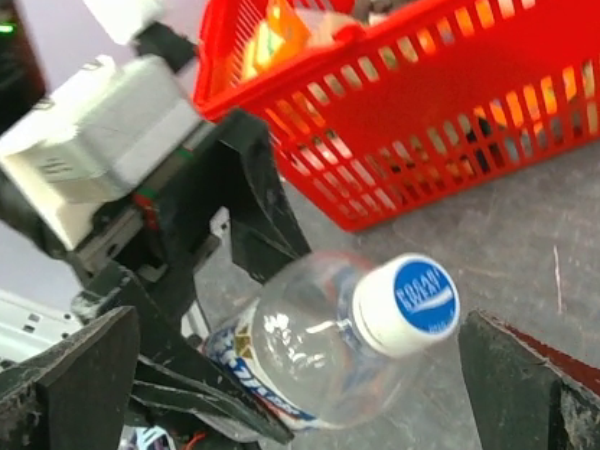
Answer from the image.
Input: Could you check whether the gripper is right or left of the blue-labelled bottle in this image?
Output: Left.
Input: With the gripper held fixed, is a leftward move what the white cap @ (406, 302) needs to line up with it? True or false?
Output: True.
